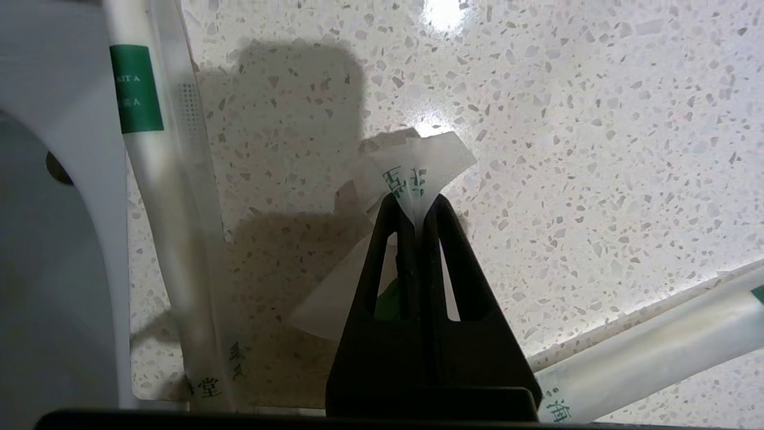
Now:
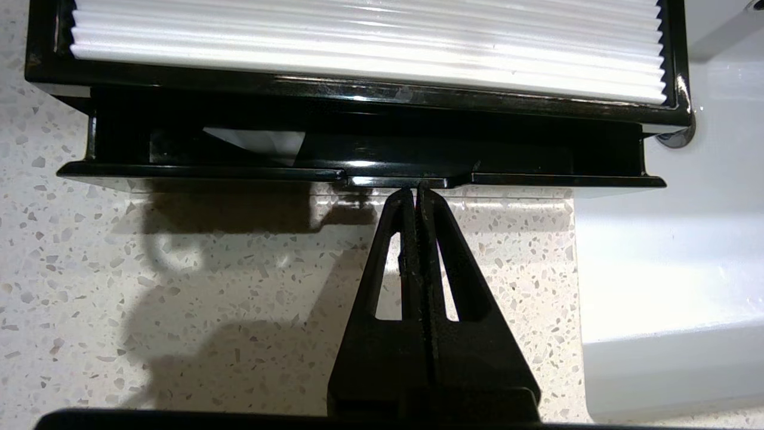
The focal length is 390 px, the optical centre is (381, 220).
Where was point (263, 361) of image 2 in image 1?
[513, 27]
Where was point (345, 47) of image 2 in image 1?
out of view
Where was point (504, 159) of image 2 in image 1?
out of view
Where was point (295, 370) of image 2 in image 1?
[544, 45]
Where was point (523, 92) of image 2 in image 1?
out of view
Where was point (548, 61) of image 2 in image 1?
out of view
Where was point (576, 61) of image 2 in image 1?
out of view
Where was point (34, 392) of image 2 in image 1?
[290, 12]
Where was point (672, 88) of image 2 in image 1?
out of view
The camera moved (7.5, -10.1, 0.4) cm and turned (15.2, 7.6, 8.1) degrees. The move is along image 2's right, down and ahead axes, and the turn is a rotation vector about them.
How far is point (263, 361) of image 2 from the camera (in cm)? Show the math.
In image 1: (513, 27)
Lens distortion: small
With the camera's turn undone = (513, 27) rotated by (-15.2, -7.6, -8.1) degrees = (430, 136)
Parallax in y = 136 − 361 = -225 px
Pixels from centre = 136 − 220 = -84 px
Depth = (focal length × move down − pixels from centre × move ahead) ÷ parallax = (390 × (-10.1) − (-84) × 0.4) ÷ (-225) = (-3939 − (-33.6)) ÷ (-225) = -3905.4 ÷ (-225) = 17.4 cm
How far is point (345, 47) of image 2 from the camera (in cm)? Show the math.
In image 1: out of view, so can't triangulate
Depth ≈ 12.8 cm
